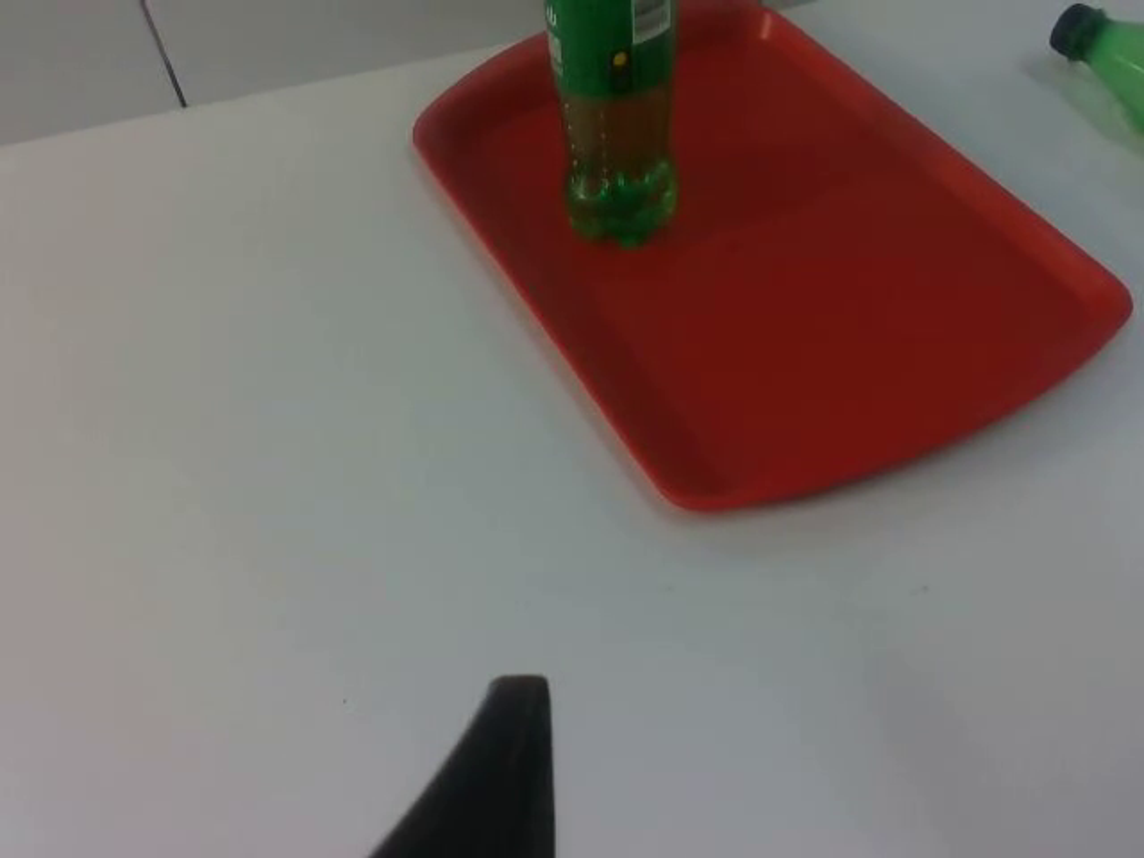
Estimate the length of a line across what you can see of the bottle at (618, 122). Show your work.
True span ≈ 5.2 cm
Edge pixels: (563, 122), (669, 122)
Span in pixels = 669 − 563 = 106 px
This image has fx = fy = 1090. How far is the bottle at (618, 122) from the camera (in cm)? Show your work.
Distance from the camera = focal length × true span ÷ span in pixels = 1090 × 5.2 ÷ 106 = 53.5 cm
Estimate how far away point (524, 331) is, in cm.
55.9
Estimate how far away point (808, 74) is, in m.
0.680
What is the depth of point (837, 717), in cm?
41.8
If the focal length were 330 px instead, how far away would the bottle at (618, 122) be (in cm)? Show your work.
Distance from the camera = focal length × true span ÷ span in pixels = 330 × 5.2 ÷ 106 = 16.2 cm
